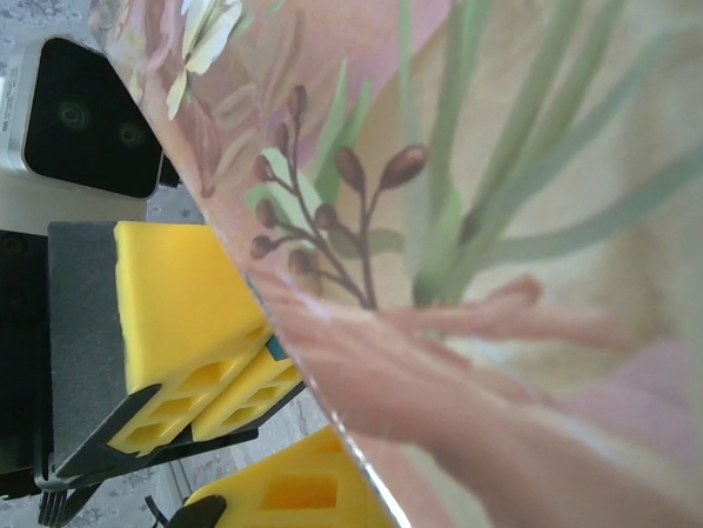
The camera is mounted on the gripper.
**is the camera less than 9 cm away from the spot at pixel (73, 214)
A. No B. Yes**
A

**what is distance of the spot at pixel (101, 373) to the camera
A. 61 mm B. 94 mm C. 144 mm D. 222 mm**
B

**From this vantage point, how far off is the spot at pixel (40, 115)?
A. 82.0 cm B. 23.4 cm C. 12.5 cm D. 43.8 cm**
C

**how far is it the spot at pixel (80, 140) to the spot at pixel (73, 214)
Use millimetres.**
21 mm

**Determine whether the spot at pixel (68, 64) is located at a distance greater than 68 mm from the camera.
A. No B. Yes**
B

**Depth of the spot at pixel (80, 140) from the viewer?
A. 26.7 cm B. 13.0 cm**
B

